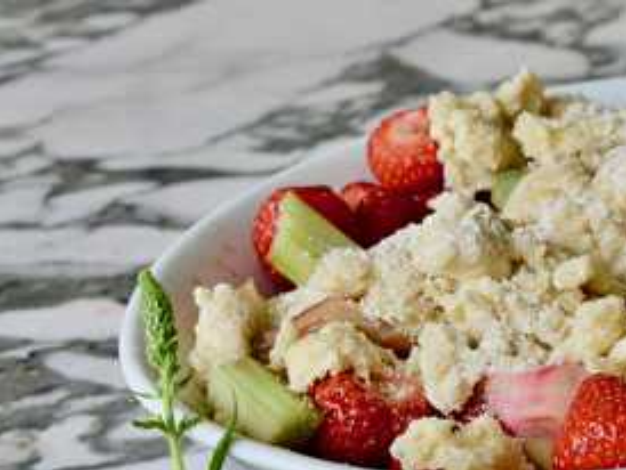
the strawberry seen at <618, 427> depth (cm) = 68.3
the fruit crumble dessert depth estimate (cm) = 74.9
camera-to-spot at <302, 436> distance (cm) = 72.0
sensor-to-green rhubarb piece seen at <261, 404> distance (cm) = 72.1
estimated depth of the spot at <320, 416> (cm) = 71.9
